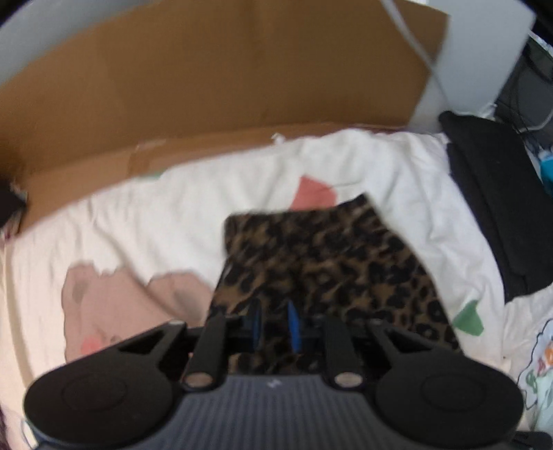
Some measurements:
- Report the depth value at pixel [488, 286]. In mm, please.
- Approximately 193mm.
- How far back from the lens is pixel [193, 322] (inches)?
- Approximately 7.2in.
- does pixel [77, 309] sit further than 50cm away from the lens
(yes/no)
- No.
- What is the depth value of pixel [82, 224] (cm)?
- Approximately 22.9cm.
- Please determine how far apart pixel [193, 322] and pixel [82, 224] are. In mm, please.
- Approximately 184mm.
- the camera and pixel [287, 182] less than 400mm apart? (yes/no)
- Yes.
